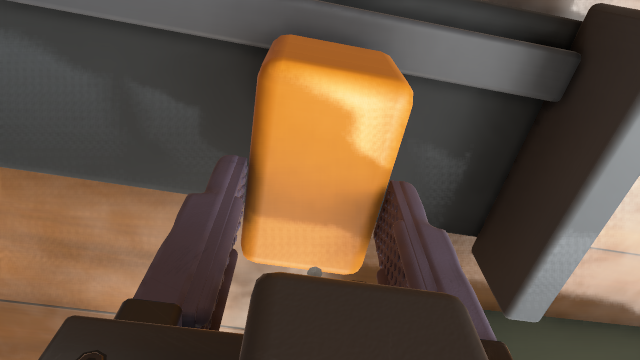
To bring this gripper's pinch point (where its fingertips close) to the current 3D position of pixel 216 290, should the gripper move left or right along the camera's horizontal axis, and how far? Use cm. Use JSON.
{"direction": "left", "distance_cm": 2.2}

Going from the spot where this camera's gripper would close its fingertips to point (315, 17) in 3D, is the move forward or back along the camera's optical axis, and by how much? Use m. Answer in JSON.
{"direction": "forward", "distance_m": 0.019}

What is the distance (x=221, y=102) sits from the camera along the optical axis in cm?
21.2

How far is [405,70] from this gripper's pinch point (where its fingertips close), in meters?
0.081

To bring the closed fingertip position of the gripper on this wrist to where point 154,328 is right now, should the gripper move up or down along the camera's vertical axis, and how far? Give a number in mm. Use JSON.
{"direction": "down", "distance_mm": 19}

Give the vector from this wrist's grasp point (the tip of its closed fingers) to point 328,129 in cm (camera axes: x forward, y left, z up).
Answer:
(-2.4, -0.5, 2.5)

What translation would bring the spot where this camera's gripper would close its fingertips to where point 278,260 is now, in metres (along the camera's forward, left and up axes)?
(0.006, 0.015, -0.027)

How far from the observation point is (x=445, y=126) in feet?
0.719

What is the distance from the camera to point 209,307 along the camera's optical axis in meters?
0.088

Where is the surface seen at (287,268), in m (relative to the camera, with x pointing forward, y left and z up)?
(0.310, 0.026, -0.070)

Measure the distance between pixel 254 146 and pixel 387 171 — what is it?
5.0 centimetres

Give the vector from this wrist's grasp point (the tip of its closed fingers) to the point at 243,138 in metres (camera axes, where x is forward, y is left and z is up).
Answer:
(0.064, 0.041, 0.031)

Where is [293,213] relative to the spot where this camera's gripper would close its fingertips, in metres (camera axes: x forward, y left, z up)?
(-0.006, 0.008, -0.006)

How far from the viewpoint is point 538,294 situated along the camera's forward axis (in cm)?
20.6

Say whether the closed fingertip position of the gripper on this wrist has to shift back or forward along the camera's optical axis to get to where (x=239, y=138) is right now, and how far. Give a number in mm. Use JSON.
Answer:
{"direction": "forward", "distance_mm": 64}

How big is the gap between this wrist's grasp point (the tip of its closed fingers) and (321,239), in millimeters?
17

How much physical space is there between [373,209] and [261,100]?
60 millimetres

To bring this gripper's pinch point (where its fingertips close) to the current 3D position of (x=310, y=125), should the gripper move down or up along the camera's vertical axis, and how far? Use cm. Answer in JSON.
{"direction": "up", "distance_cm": 2.6}

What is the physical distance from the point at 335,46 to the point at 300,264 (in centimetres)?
9.2

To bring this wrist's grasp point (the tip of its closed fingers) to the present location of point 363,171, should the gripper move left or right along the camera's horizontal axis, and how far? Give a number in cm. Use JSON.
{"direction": "right", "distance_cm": 1.8}
